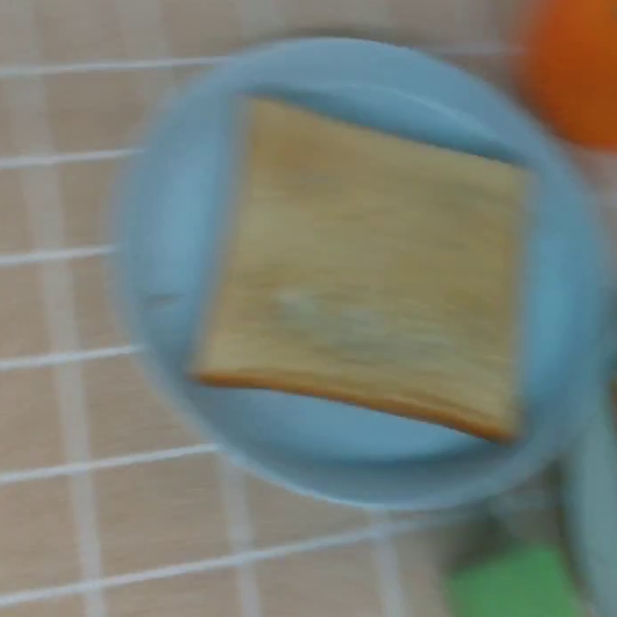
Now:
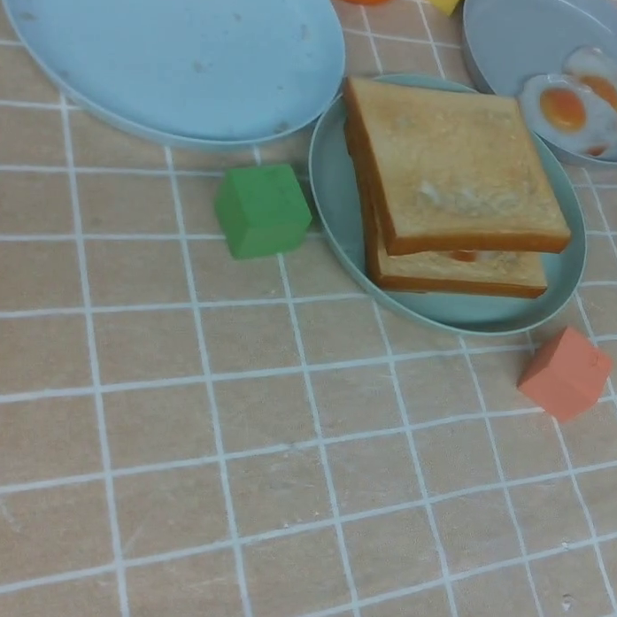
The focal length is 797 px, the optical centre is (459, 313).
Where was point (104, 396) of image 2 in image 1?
out of view
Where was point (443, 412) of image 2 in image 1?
out of view
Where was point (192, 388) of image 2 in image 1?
out of view
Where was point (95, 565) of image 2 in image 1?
out of view
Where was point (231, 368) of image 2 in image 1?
out of view
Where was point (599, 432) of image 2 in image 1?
out of view
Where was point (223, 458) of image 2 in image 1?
out of view
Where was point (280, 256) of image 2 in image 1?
out of view
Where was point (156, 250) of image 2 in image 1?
out of view
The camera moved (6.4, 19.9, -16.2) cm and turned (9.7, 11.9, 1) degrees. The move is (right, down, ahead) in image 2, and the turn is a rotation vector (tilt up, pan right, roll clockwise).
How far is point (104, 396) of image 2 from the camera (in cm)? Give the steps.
Same point in image 1: out of view, so can't triangulate
Estimated depth ~ 36.4 cm
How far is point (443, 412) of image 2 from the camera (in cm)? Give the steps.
Same point in image 1: out of view, so can't triangulate
Estimated depth ~ 44.0 cm
